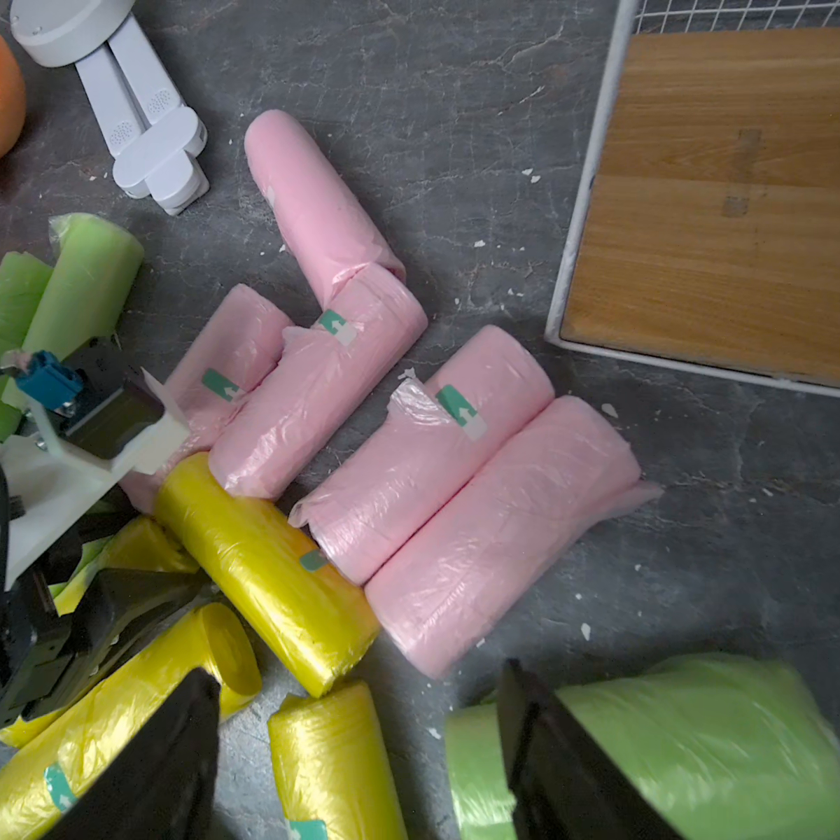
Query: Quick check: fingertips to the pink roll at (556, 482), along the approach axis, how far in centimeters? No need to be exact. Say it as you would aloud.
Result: eleven centimetres
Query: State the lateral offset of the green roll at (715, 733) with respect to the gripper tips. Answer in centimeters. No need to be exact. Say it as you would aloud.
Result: right: thirteen centimetres
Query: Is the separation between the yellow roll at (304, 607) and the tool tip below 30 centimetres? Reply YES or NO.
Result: YES
